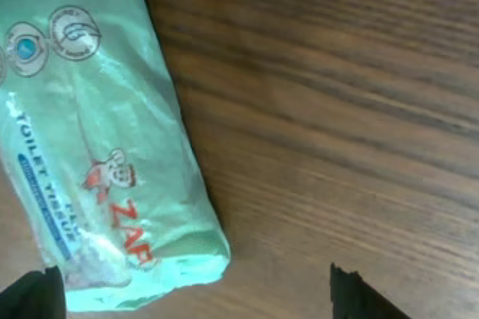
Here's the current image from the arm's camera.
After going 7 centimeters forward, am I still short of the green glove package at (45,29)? No.
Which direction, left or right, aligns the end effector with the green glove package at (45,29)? Left.
